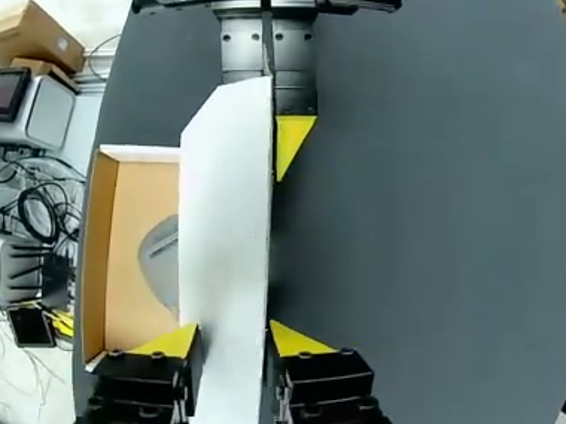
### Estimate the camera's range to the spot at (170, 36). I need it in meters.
Looks like 0.271 meters.

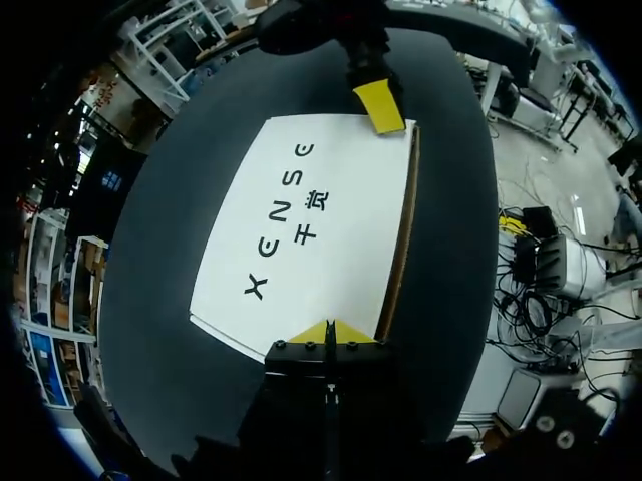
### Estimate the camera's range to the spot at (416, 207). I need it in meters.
Looks like 0.161 meters.

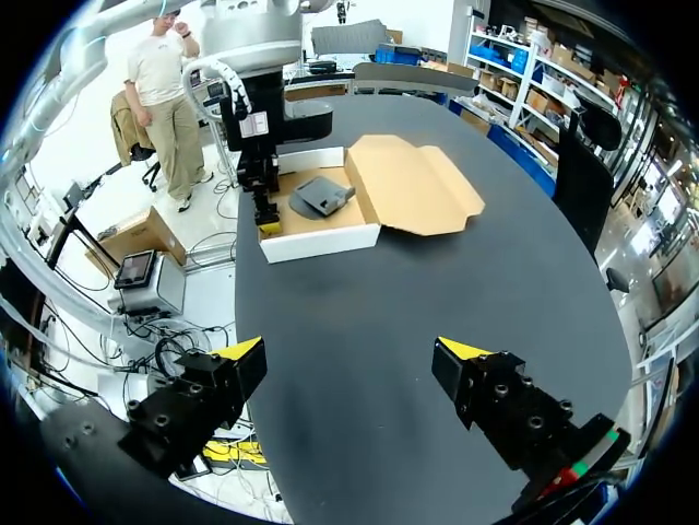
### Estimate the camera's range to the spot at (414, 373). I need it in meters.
Looks like 0.210 meters.

